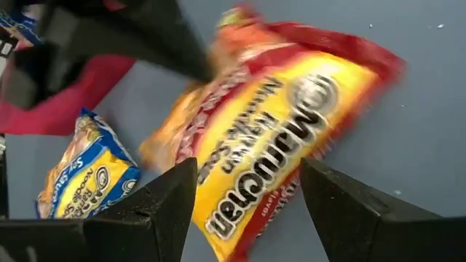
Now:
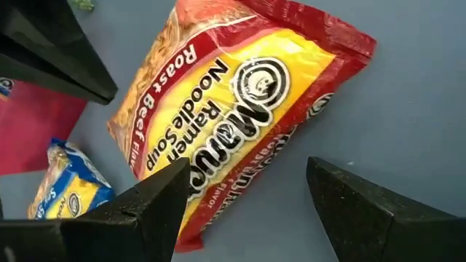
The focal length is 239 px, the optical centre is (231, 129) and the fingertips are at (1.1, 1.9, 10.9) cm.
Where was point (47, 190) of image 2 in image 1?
[73, 158]
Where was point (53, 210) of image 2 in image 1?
[77, 179]
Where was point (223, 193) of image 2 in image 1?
[275, 201]
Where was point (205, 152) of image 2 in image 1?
[264, 159]
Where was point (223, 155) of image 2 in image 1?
[281, 161]
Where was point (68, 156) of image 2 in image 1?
[98, 129]
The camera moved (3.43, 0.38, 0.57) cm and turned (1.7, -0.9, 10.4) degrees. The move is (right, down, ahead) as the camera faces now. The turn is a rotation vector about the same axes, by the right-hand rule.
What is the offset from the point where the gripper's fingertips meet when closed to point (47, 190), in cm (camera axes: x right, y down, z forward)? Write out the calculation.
In image 1: (73, 158)
Lens distortion: small
With the camera's turn undone = (73, 158) rotated by (-1.7, 0.9, -10.4) degrees = (86, 193)
Parallax in x = 86 - 47 = 39 px
Pixels from centre = 86 - 231 = -145 px
Depth = (focal length * move right - pixels from centre * move ahead) / parallax = (239 * 3.43 - (-145) * 0.57) / 39 = (819.77 - (-82.65)) / 39 = 902.42 / 39 = 23.1 cm
Right of the camera ~ -18.0 cm
Down from the camera ~ 6.0 cm
Offset = (right, down, depth) - fingertips = (-18.0, 6.0, 23.1) - (1.1, 1.9, 10.9) = (-19.1, 4.1, 12.2) cm
Is that point where the fingertips would close? no
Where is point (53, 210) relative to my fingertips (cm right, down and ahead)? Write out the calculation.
In image 1: (77, 179)
Lens distortion: small
With the camera's turn undone = (77, 179) rotated by (-1.7, 0.9, -10.4) degrees = (93, 213)
Parallax in x = 93 - 53 = 40 px
Pixels from centre = 93 - 231 = -138 px
Depth = (focal length * move right - pixels from centre * move ahead) / parallax = (239 * 3.43 - (-138) * 0.57) / 40 = (819.77 - (-78.66)) / 40 = 898.43 / 40 = 22.5 cm
Right of the camera ~ -17.0 cm
Down from the camera ~ 7.8 cm
Offset = (right, down, depth) - fingertips = (-17.0, 7.8, 22.5) - (1.1, 1.9, 10.9) = (-18.1, 5.9, 11.6) cm
Is that point where the fingertips would close? no
